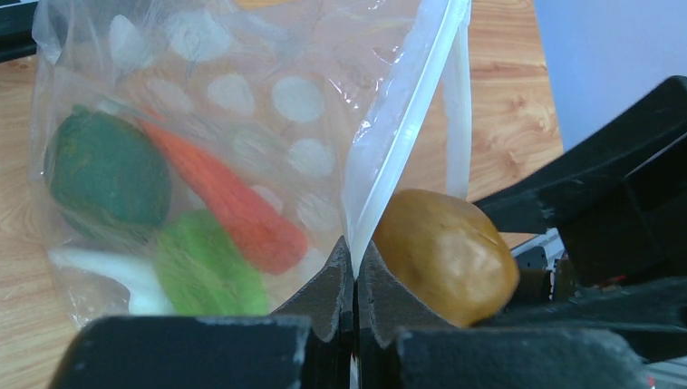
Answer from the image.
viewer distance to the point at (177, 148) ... 28 cm
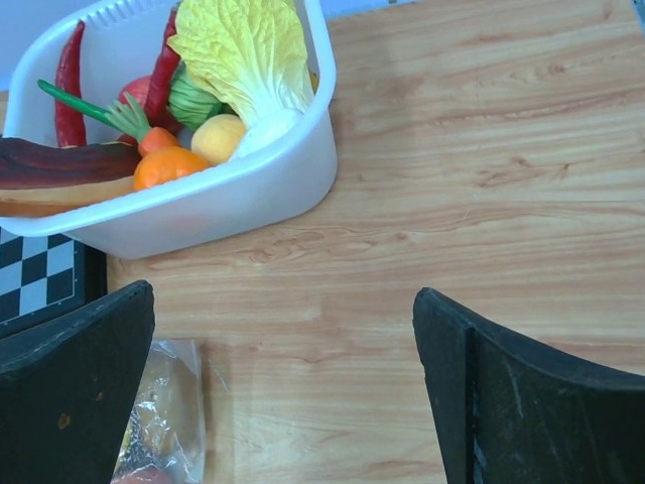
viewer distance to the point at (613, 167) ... 42 cm
